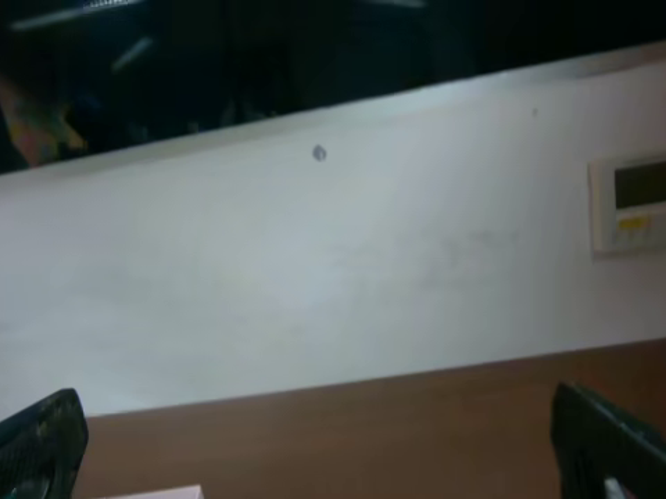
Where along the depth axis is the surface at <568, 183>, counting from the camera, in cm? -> The depth is 60.9 centimetres.
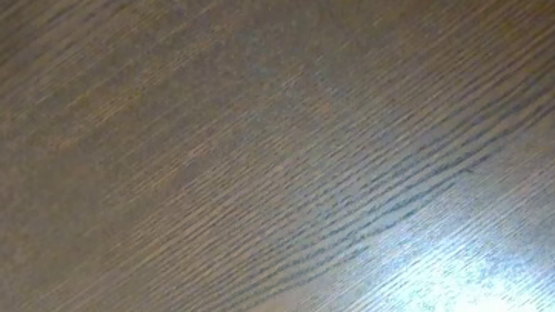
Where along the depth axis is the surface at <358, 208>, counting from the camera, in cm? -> The depth is 26.6 centimetres.
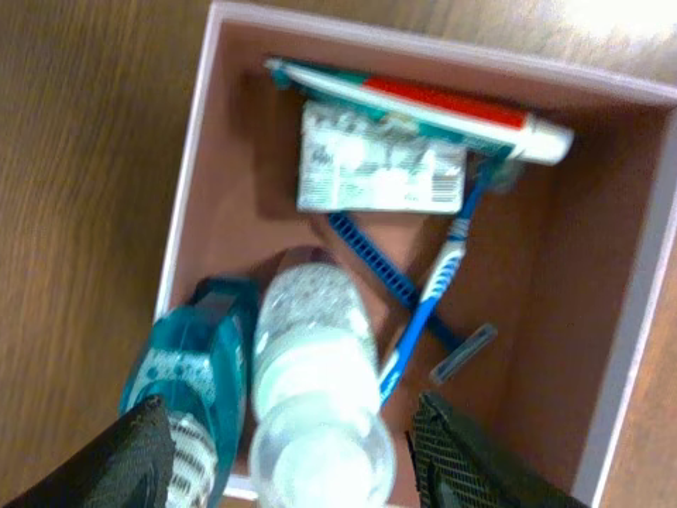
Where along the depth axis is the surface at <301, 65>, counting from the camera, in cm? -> The depth is 21.6 centimetres.
